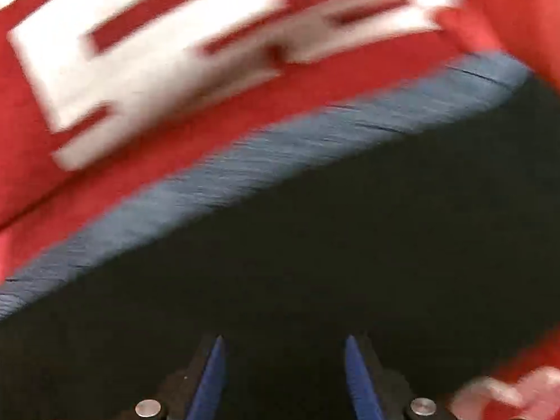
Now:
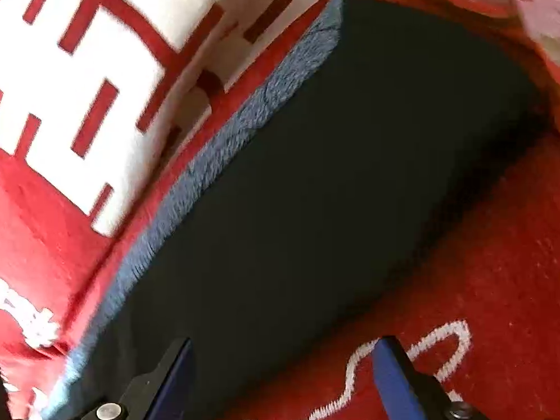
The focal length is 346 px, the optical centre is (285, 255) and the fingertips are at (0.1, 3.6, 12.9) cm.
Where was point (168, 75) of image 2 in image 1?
[278, 14]
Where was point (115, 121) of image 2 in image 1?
[166, 32]
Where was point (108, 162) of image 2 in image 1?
[126, 77]
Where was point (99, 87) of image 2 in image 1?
out of view
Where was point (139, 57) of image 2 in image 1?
out of view
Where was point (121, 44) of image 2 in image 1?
out of view
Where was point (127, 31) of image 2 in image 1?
out of view
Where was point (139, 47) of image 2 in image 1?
out of view
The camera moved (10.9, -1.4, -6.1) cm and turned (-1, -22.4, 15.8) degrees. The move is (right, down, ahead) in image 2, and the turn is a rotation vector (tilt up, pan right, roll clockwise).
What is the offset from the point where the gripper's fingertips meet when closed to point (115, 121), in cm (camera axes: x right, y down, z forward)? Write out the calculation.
Same point in image 1: (166, 32)
Lens distortion: large, but it mostly cancels out here
With the camera's turn undone = (166, 32) rotated by (1, 22.4, -15.8) degrees = (251, 63)
Disparity in x = 251 - 115 = 136 px
Pixels from centre = 251 - 285 = -34 px
Depth = (focal length * move right - pixels from centre * move ahead) / disparity = (346 * 10.9 - (-34) * (-6.1)) / 136 = (3771.4 - 207.4) / 136 = 3564 / 136 = 26.2 cm
Right of the camera ≈ -15.0 cm
Down from the camera ≈ -11.8 cm
Offset = (right, down, depth) - fingertips = (-15.0, -11.8, 26.2) - (0.1, 3.6, 12.9) = (-15.1, -15.4, 13.3) cm
Would the fingertips close on that exact spot? no
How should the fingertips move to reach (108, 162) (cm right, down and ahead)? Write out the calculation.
Same point in image 1: (126, 77)
Lens distortion: large, but it mostly cancels out here
With the camera's turn undone = (126, 77) rotated by (1, 22.4, -15.8) degrees = (232, 117)
Disparity in x = 232 - 108 = 124 px
Pixels from centre = 232 - 285 = -53 px
Depth = (focal length * move right - pixels from centre * move ahead) / disparity = (346 * 10.9 - (-53) * (-6.1)) / 124 = (3771.4 - 323.3) / 124 = 3448.1 / 124 = 27.8 cm
Right of the camera ≈ -16.2 cm
Down from the camera ≈ -8.4 cm
Offset = (right, down, depth) - fingertips = (-16.2, -8.4, 27.8) - (0.1, 3.6, 12.9) = (-16.3, -12.0, 14.9) cm
Would the fingertips close on that exact spot? no
